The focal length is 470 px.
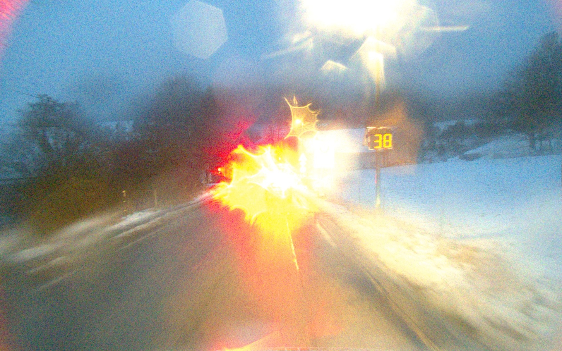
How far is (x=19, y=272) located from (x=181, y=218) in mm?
8935

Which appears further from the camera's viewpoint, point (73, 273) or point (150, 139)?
point (150, 139)

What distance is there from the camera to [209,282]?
22.9 feet

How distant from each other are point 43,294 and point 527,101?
75.0 meters

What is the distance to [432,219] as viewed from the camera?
17.6m

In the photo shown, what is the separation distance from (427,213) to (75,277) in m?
14.8

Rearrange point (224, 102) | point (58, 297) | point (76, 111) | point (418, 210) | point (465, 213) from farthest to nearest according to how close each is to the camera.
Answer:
1. point (224, 102)
2. point (418, 210)
3. point (465, 213)
4. point (76, 111)
5. point (58, 297)

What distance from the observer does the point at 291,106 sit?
93.9 feet

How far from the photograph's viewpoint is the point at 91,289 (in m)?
6.97

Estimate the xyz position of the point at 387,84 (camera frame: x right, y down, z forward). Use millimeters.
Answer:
(2680, -2197, 12385)

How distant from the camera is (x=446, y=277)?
6.97m

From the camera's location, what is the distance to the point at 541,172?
34.6m

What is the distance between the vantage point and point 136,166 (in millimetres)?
26605

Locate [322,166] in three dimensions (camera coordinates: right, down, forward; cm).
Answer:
(223, -36, 2880)

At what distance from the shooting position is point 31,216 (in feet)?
44.6

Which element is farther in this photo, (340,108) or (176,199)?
(176,199)

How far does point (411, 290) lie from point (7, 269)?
28.3ft

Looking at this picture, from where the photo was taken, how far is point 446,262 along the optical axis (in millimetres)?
8288

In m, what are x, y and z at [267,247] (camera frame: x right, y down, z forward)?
(-0.38, 1.53, 10.04)

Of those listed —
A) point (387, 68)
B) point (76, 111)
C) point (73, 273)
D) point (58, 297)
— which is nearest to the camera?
point (58, 297)

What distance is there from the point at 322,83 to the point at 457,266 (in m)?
21.7

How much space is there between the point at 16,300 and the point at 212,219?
9988mm

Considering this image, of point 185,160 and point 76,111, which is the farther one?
point 185,160
